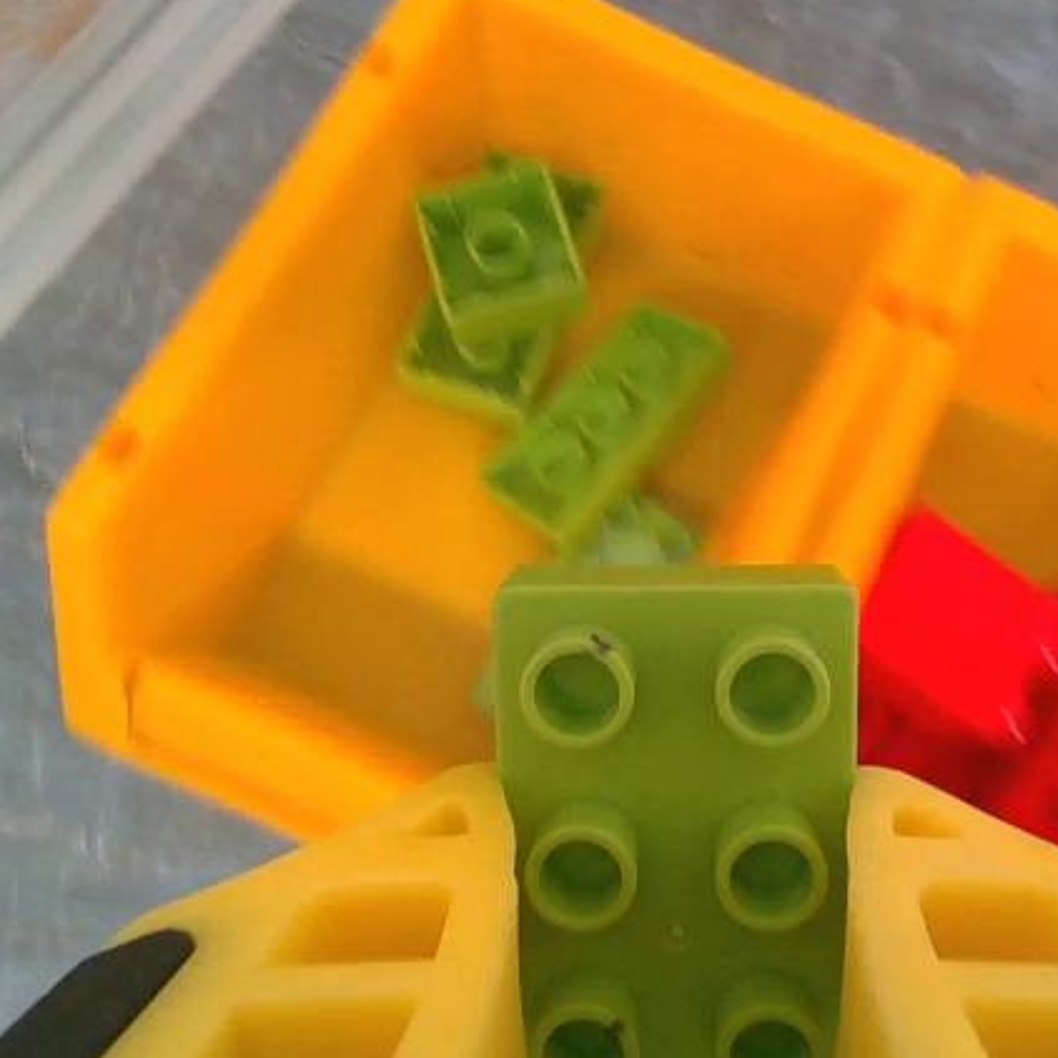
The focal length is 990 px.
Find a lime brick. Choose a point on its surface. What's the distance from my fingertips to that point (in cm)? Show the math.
Where the fingertips would meet: pixel (679, 831), depth ≈ 9.4 cm
Lime brick: pixel (680, 740), depth ≈ 8.3 cm
Forward = object depth − fingertip depth = 8.3 − 9.4 = -1.1 cm
Right of the fingertips ≈ 0.0 cm
Down from the fingertips ≈ -1.2 cm
Total distance = √(forward² + right² + down²) = √((-1.1)² + 0.0² + (-1.2)²) = 1.6 cm
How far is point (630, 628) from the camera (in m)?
0.08
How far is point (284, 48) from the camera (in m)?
0.28
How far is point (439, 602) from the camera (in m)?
0.24
